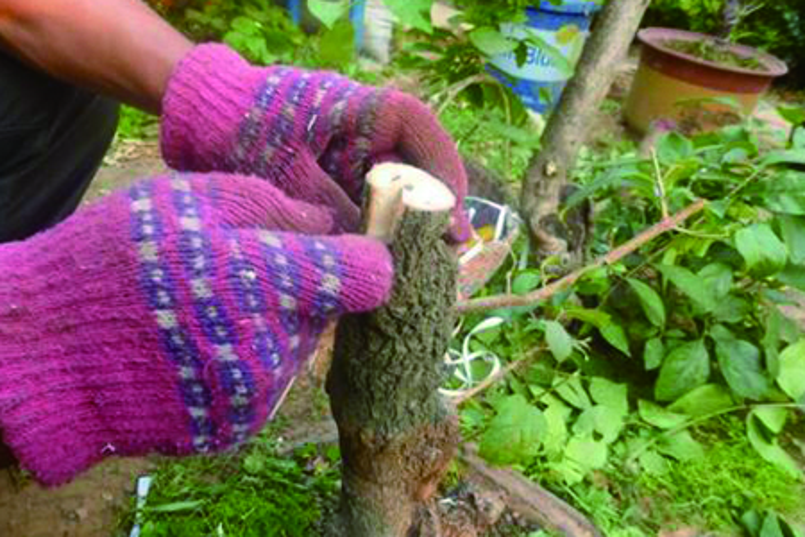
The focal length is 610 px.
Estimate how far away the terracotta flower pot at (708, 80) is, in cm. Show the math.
Edges: (635, 72), (786, 72)
Real size ≈ 31.4 cm
Size in pixels = 786 - 635 = 151 px
Depth = focal length × real size / size in pixels = 610 × 31.4 / 151 = 126.8 cm
